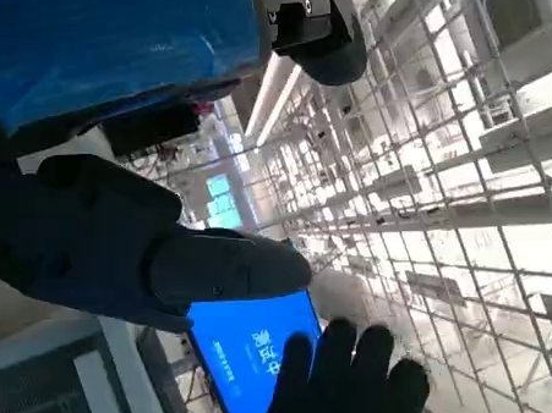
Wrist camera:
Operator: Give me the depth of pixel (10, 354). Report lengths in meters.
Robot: 1.2 metres
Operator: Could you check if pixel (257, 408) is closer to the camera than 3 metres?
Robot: yes
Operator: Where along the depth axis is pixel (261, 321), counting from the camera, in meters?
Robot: 1.3 metres
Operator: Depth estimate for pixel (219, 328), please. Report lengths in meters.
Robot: 1.3 metres
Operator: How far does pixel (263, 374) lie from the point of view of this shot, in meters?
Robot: 1.3 metres
